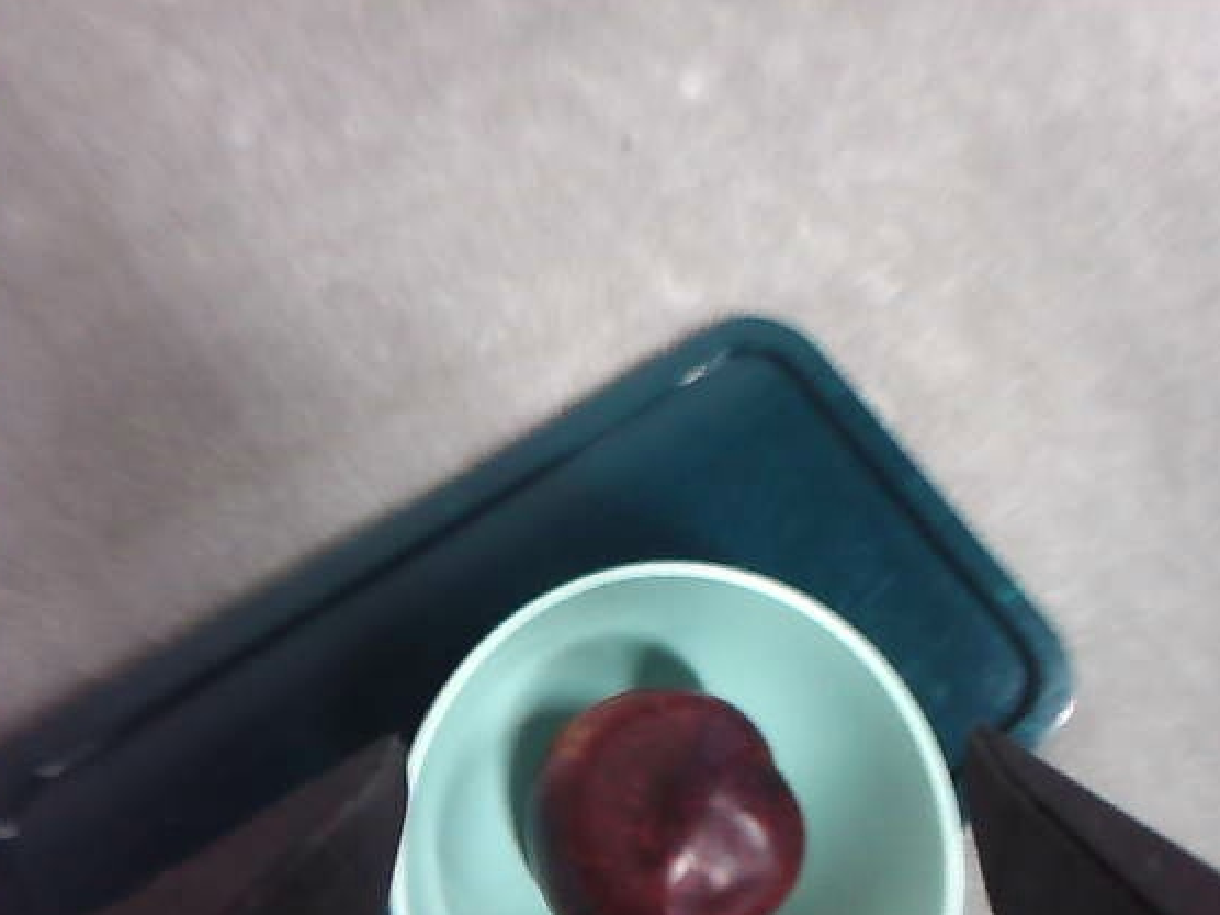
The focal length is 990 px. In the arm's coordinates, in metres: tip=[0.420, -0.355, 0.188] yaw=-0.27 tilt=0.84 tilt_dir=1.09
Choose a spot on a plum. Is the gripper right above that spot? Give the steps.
Plum: at (668, 828)
Spot straight below the gripper: (591, 867)
Gap right in the image ≈ 0.015 m
Gap up in the image ≈ 0.007 m
Image right, in the arm's axes = (cos(yaw), sin(yaw)) = (cos(-0.27), sin(-0.27)) = (0.964, -0.267)
Image up, in the arm's axes = (-sin(yaw), cos(yaw)) = (0.267, 0.964)
Move = gap right · image right + gap up · image up = 0.015 · (0.964, -0.267) + 0.007 · (0.267, 0.964) = (0.016, 0.003) m
Goal = tip + move = (0.420, -0.355) + (0.016, 0.003) = (0.436, -0.352) m
Distance to move = √(0.016² + 0.003²) = 0.016 m
Lined up (within 0.02 m)? 0.016 < 0.02, so yes
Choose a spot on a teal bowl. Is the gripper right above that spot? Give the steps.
Teal bowl: at (894, 874)
Spot straight below the gripper: (591, 867)
Gap right in the image ≈ 0.071 m
Gap up in the image ≈ 0.001 m
Image right, in the arm's axes = (cos(yaw), sin(yaw)) = (cos(-0.27), sin(-0.27)) = (0.964, -0.267)
Image up, in the arm's axes = (-sin(yaw), cos(yaw)) = (0.267, 0.964)
Move = gap right · image right + gap up · image up = 0.071 · (0.964, -0.267) + 0.001 · (0.267, 0.964) = (0.069, -0.018) m
Goal = tip + move = (0.420, -0.355) + (0.069, -0.018) = (0.489, -0.373) m
Distance to move = √(0.069² + (-0.018)²) = 0.071 m
Lined up (within 0.02 m)? 0.071 ≥ 0.02, so no
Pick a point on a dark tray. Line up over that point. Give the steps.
Dark tray: at (806, 479)
Spot straight below the gripper: (591, 867)
Gap right in the image ≈ 0.068 m
Gap up in the image ≈ 0.122 m
Image right, in the arm's axes = (cos(yaw), sin(yaw)) = (cos(-0.27), sin(-0.27)) = (0.964, -0.267)
Image up, in the arm's axes = (-sin(yaw), cos(yaw)) = (0.267, 0.964)
Move = gap right · image right + gap up · image up = 0.068 · (0.964, -0.267) + 0.122 · (0.267, 0.964) = (0.098, 0.099) m
Goal = tip + move = (0.420, -0.355) + (0.098, 0.099) = (0.518, -0.256) m
Distance to move = √(0.098² + 0.099²) = 0.139 m
Already lined up (within 0.02 m)? 0.139 ≥ 0.02, so no
